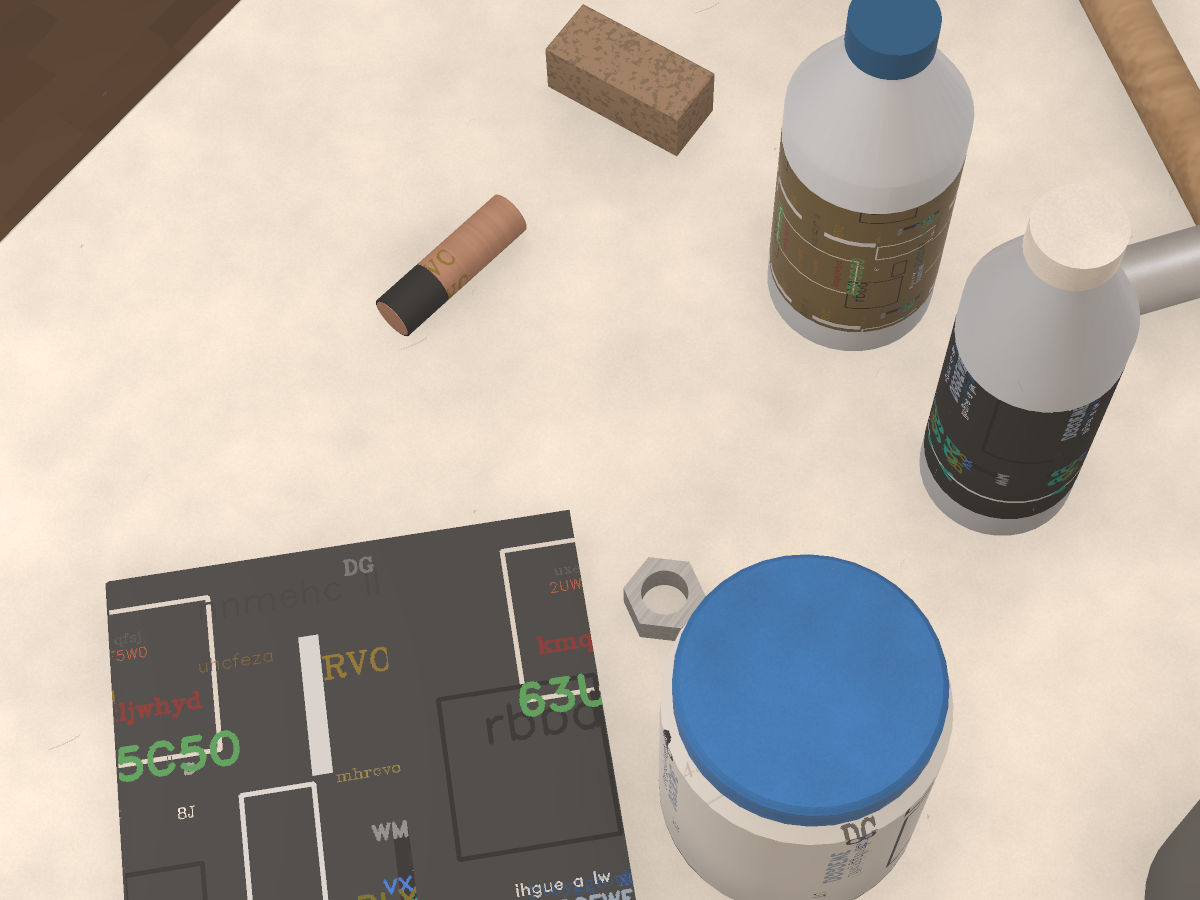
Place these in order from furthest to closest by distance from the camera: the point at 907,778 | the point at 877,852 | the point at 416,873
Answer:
the point at 416,873
the point at 877,852
the point at 907,778

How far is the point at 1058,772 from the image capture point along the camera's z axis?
71.5 cm

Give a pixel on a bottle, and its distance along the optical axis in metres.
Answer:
[868,177], 0.687 metres

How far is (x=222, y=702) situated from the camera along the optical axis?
2.356 ft

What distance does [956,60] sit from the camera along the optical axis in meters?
0.848

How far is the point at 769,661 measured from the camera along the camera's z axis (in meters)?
0.616

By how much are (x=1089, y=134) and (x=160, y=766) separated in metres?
0.438

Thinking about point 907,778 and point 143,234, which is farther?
point 143,234

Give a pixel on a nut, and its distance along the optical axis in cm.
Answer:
(657,577), 74.1 cm

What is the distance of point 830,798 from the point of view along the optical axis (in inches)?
23.52

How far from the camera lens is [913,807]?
622mm

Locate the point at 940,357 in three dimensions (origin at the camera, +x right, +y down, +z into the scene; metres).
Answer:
(0.130, -0.035, 0.788)

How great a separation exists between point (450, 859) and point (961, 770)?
17.9cm

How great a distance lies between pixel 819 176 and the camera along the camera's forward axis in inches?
27.42

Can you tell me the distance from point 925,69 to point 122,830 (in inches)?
14.52

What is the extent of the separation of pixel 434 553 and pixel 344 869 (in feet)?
0.386

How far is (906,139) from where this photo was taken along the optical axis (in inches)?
26.75

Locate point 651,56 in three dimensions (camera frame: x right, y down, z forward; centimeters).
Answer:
(2.0, -15.6, 82.0)

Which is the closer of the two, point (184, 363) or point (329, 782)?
point (329, 782)
